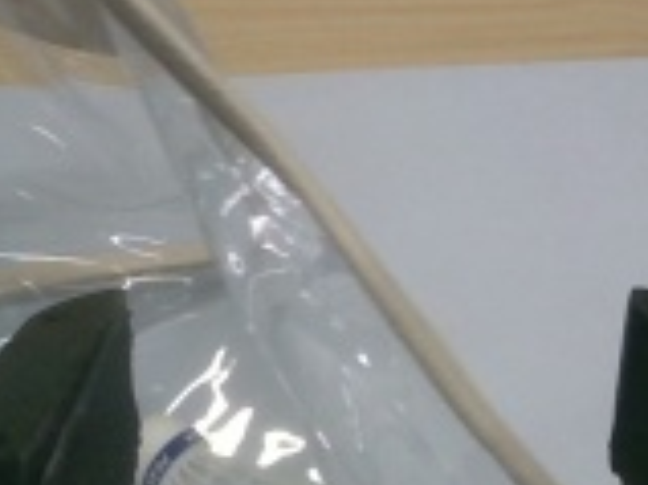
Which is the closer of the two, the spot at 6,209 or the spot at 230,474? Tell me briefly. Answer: The spot at 230,474, by the look of it.
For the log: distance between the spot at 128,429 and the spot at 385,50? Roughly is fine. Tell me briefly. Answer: Around 39 cm, point to point.
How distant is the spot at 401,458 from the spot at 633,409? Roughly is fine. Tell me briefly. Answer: I get 25 cm.
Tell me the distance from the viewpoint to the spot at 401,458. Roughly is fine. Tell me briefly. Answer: Approximately 33 cm.
